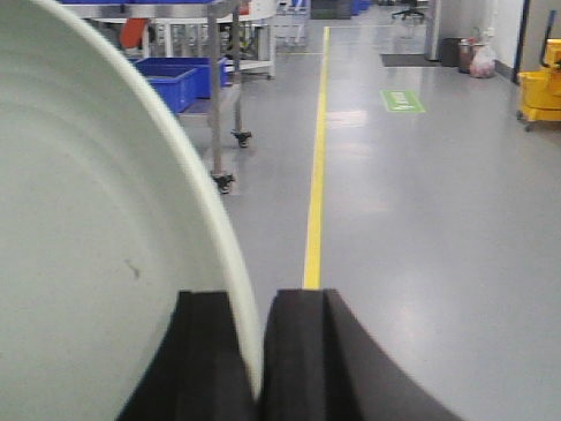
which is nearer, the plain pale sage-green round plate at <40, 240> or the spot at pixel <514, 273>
The plain pale sage-green round plate at <40, 240>
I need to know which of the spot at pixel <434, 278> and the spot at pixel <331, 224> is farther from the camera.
The spot at pixel <331, 224>
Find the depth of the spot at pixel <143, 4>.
2.39 m
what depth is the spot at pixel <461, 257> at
2.18 m
